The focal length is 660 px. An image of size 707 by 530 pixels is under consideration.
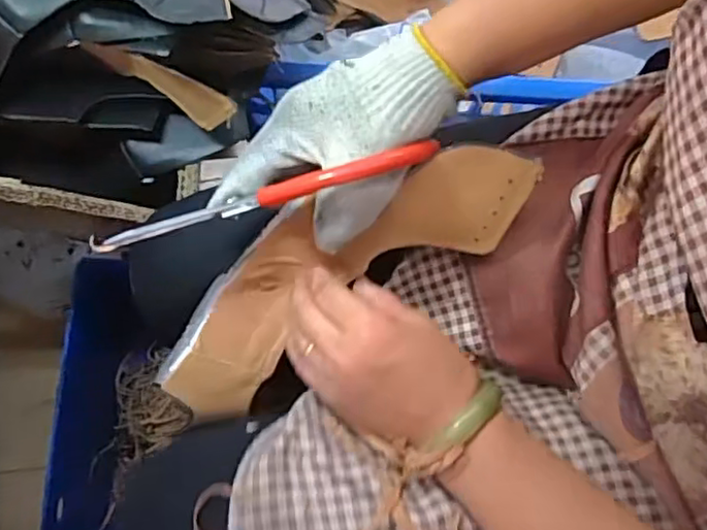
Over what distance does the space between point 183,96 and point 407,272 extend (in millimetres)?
199

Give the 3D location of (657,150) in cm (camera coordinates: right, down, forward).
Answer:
(17.6, -6.7, 39.0)

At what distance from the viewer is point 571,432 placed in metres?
0.390

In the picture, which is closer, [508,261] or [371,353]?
[371,353]

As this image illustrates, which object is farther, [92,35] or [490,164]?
[92,35]

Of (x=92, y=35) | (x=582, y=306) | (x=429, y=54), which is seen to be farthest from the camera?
(x=92, y=35)

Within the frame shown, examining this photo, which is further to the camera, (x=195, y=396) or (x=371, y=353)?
(x=195, y=396)

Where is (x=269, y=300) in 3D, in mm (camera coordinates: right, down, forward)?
(-55, 23, 432)

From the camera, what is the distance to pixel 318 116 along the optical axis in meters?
0.352

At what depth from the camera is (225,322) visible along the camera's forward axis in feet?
1.398

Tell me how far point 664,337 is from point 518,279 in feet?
0.290

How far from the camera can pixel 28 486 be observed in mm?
1010

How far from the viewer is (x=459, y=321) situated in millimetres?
430

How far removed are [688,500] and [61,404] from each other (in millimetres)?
674

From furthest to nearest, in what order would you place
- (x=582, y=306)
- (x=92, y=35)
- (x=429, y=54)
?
(x=92, y=35)
(x=582, y=306)
(x=429, y=54)

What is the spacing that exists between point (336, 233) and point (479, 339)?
0.400 ft

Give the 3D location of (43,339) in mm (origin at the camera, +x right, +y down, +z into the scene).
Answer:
(-515, 124, 1089)

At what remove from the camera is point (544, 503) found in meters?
0.348

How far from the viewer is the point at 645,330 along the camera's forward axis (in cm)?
35.6

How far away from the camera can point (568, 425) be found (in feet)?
1.291

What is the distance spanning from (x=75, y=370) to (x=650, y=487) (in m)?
0.672

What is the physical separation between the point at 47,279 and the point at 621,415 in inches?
30.92

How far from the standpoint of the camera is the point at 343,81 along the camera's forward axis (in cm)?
34.9
